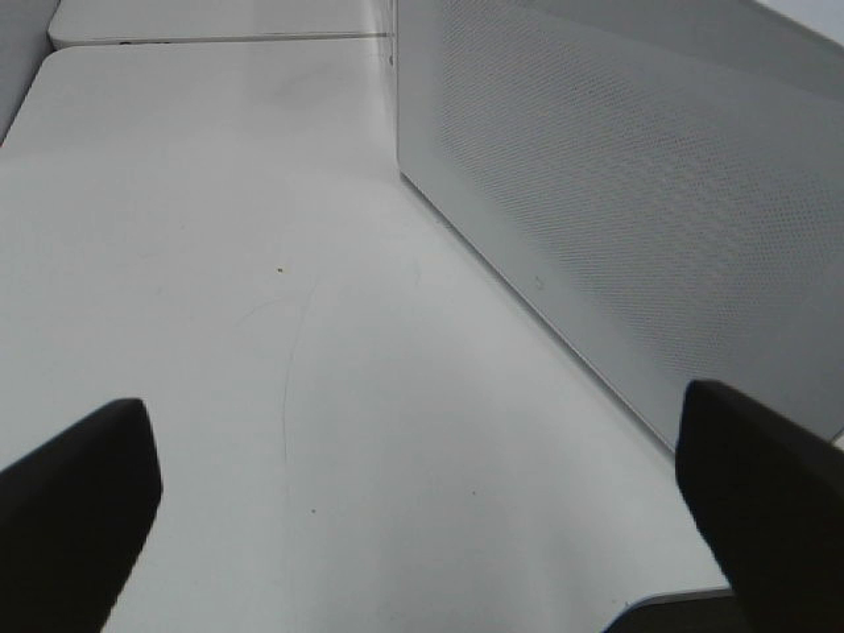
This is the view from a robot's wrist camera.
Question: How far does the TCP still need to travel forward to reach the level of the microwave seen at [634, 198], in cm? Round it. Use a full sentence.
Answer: Only counting the approach direction, the microwave seen at [634, 198] is forward of the fingertip plane by 21 cm.

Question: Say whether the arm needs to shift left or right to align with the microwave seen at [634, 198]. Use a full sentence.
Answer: The microwave seen at [634, 198] is positioned to the gripper's right.

